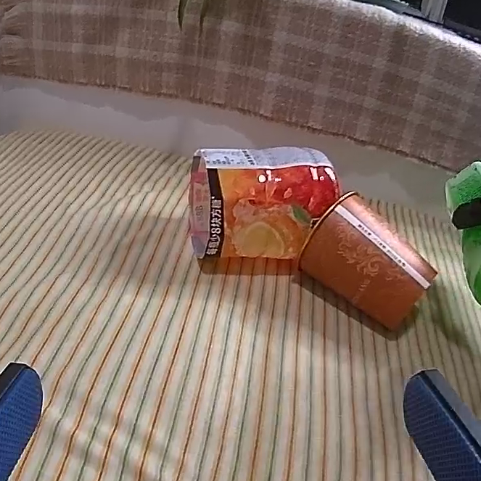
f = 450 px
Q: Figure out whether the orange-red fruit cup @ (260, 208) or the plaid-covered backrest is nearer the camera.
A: orange-red fruit cup
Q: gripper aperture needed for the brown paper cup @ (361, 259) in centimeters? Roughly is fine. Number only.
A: 6
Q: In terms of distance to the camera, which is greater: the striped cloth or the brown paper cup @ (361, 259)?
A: brown paper cup
